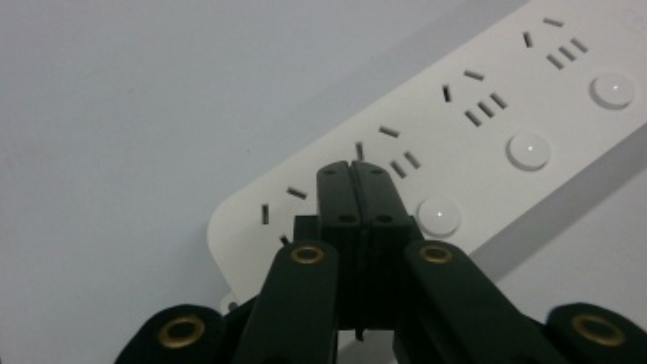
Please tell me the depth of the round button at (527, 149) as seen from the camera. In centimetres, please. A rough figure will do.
14
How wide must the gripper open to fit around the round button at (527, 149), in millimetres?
15
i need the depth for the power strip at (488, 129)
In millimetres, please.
142
